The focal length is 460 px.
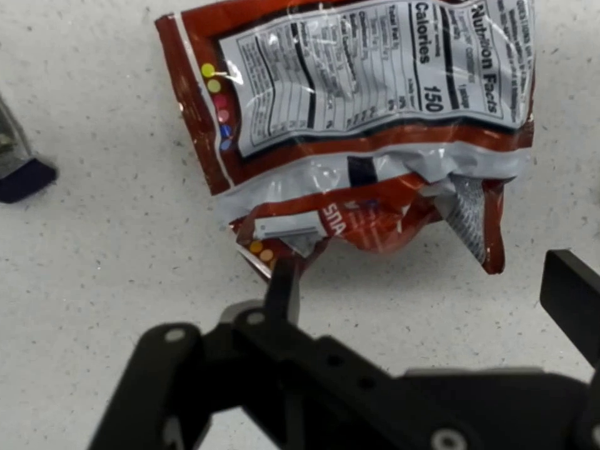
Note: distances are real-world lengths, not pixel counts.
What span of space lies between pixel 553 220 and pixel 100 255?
0.793 feet

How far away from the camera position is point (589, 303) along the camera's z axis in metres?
0.124

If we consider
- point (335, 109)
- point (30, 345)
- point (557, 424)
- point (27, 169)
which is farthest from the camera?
point (30, 345)

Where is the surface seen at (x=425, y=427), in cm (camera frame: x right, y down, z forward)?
(1.9, 3.1, 7.0)

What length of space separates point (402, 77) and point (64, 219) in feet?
0.639

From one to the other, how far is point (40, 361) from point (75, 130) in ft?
0.548

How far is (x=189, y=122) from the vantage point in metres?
0.199

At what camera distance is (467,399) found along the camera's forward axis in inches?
3.36

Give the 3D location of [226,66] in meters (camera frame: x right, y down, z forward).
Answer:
(-0.030, -0.065, 0.189)

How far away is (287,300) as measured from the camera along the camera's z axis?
127 mm

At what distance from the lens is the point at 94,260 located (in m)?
0.266

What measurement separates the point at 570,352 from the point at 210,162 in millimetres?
227

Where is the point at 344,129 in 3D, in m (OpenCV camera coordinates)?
(0.016, -0.035, 0.167)

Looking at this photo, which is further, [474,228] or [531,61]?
[474,228]

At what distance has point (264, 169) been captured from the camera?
18.4 cm

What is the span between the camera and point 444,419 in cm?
7.1

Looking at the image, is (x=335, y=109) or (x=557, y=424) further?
(x=335, y=109)

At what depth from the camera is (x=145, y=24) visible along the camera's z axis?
0.660 feet

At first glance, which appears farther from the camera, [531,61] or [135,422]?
[531,61]

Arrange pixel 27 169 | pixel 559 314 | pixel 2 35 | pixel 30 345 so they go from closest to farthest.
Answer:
1. pixel 559 314
2. pixel 2 35
3. pixel 27 169
4. pixel 30 345

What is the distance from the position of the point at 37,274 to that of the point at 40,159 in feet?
0.244

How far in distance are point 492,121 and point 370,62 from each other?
0.157 ft

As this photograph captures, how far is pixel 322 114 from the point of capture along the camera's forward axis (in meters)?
0.173
